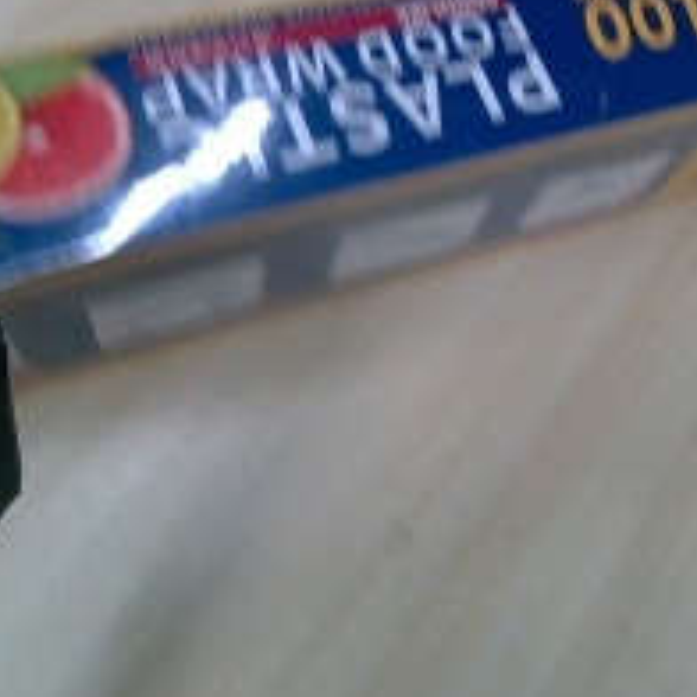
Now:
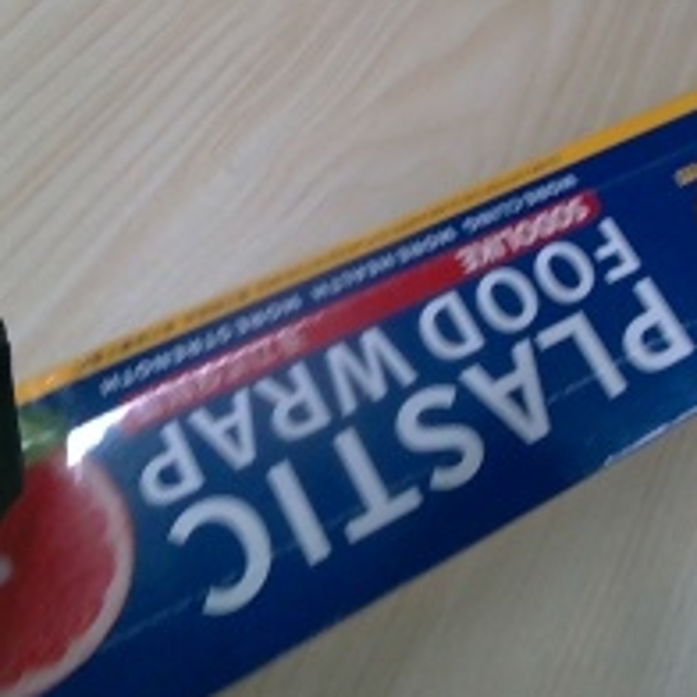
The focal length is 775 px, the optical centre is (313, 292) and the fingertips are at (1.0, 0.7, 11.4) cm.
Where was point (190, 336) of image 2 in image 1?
[191, 29]
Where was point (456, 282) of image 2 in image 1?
[388, 23]
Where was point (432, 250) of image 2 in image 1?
[375, 3]
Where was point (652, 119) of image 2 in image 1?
out of view
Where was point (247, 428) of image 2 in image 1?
[220, 81]
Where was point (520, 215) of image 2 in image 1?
out of view
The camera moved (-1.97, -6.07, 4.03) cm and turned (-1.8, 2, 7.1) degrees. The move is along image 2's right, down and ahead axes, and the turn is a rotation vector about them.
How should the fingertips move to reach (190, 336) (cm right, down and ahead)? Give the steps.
In image 1: (191, 29)
Lens distortion: small
With the camera's turn undone = (191, 29) rotated by (1.8, -2, -7.1) degrees = (128, 19)
Disparity in y = 19 - 336 = -317 px
Pixels from centre = 19 - 292 = -273 px
Depth = (focal length * move down - pixels from centre * move ahead) / disparity = (775 * (-6.07) - (-273) * 4.03) / (-317) = (-4704.25 - (-1100.19)) / (-317) = -3604.06 / (-317) = 11.4 cm
Right of the camera = (x - centre x) * depth / focal length = (190 - 313) * 11.4 / 775 = -1.8 cm
Down from the camera = (y - centre y) * depth / focal length = (336 - 292) * 11.4 / 775 = 0.6 cm
From the fingertips = (right, down, depth) - fingertips = (-1.8, 0.6, 11.4) - (1.0, 0.7, 11.4) = (-2.8, -0.1, 0.0) cm
Between the fingers? maybe
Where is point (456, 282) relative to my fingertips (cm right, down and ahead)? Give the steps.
In image 1: (388, 23)
Lens distortion: small
With the camera's turn undone = (388, 23) rotated by (1.8, -2, -7.1) degrees = (326, -10)
Disparity in y = -10 - 282 = -292 px
Pixels from centre = -10 - 292 = -302 px
Depth = (focal length * move down - pixels from centre * move ahead) / disparity = (775 * (-6.07) - (-302) * 4.03) / (-292) = (-4704.25 - (-1217.06)) / (-292) = -3487.19 / (-292) = 11.9 cm
Right of the camera = (x - centre x) * depth / focal length = (456 - 313) * 11.9 / 775 = 2.2 cm
Down from the camera = (y - centre y) * depth / focal length = (282 - 292) * 11.9 / 775 = -0.2 cm
From the fingertips = (right, down, depth) - fingertips = (2.2, -0.2, 11.9) - (1.0, 0.7, 11.4) = (1.2, -0.9, 0.5) cm
Between the fingers? maybe
